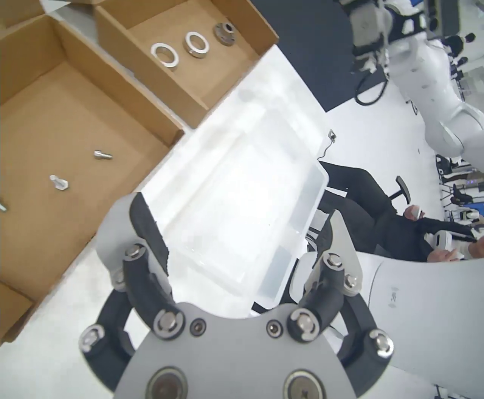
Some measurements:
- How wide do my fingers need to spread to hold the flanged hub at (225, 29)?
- around 0.048 metres
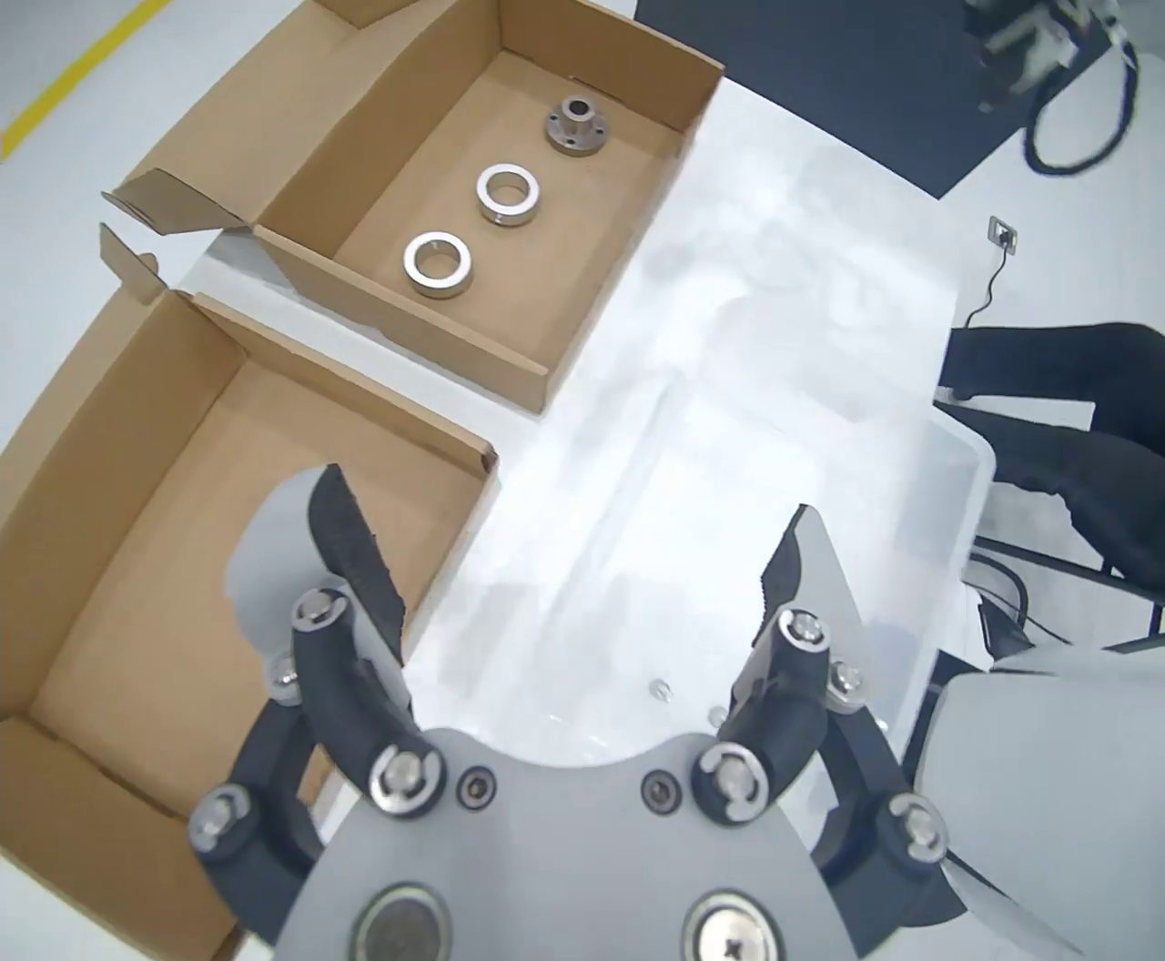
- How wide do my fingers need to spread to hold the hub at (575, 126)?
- around 0.050 metres
